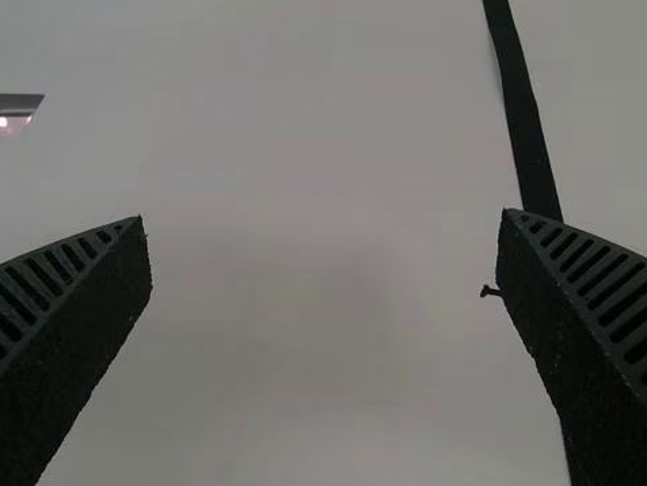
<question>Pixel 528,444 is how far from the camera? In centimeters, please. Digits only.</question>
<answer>24.9</answer>
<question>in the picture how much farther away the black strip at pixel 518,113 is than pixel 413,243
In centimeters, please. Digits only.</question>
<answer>6.3</answer>
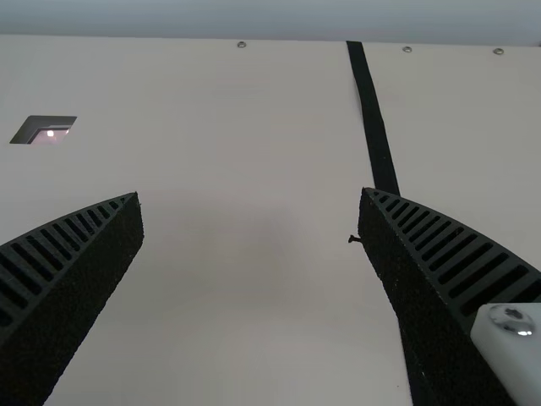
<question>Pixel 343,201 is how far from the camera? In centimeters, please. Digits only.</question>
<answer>32.7</answer>
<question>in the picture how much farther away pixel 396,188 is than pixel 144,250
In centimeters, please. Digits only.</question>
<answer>4.7</answer>
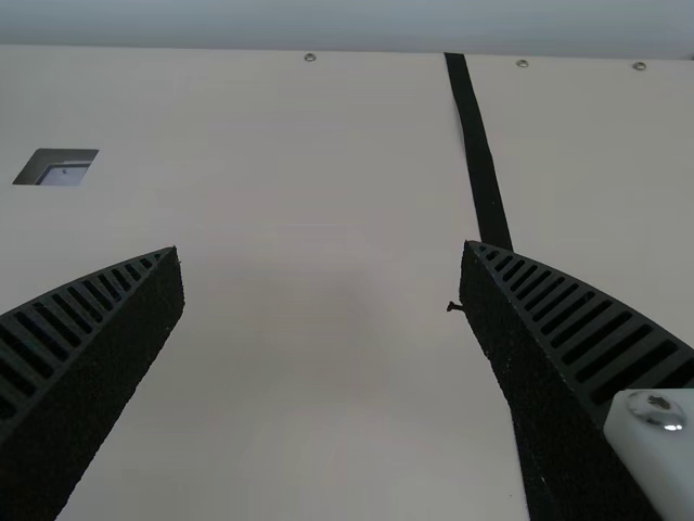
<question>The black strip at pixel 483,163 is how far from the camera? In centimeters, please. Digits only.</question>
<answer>39.3</answer>
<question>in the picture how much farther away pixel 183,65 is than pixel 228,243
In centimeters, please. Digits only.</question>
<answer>15.4</answer>
